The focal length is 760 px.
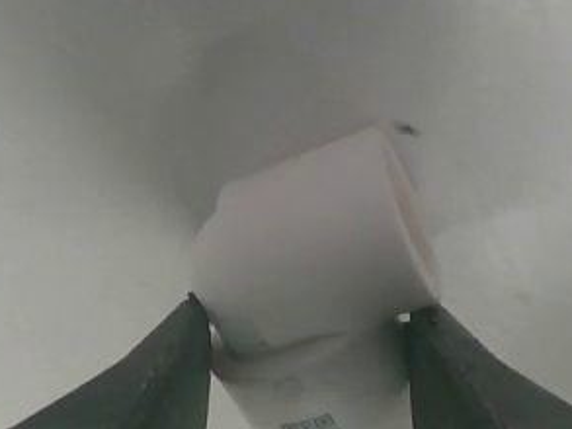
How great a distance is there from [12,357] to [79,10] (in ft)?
0.319

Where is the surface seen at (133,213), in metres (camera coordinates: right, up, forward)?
(-0.032, 0.000, 0.162)

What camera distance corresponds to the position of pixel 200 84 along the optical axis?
14.2 cm

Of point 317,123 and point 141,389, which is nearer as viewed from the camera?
point 141,389

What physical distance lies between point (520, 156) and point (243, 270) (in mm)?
58

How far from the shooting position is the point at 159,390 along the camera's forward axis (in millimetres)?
97

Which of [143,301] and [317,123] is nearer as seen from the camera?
[317,123]

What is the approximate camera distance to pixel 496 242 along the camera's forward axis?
0.158 meters

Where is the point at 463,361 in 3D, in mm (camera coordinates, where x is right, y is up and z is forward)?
(25, -21, 107)

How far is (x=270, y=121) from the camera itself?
0.146 metres

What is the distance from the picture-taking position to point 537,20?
0.423ft

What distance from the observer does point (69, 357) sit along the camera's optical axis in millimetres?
191

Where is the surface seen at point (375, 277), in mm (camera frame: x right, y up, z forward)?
(15, -11, 127)

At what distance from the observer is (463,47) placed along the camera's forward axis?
133mm

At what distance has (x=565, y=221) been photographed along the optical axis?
153mm

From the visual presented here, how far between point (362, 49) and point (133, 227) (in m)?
0.063

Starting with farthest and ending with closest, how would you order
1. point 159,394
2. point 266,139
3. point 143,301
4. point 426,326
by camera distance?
1. point 143,301
2. point 266,139
3. point 426,326
4. point 159,394

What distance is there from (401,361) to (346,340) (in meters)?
0.014

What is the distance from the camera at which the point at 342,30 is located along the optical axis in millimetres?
133

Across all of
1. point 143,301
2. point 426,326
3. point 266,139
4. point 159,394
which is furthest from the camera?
point 143,301

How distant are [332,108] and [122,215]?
5.1cm

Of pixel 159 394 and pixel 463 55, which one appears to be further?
pixel 463 55
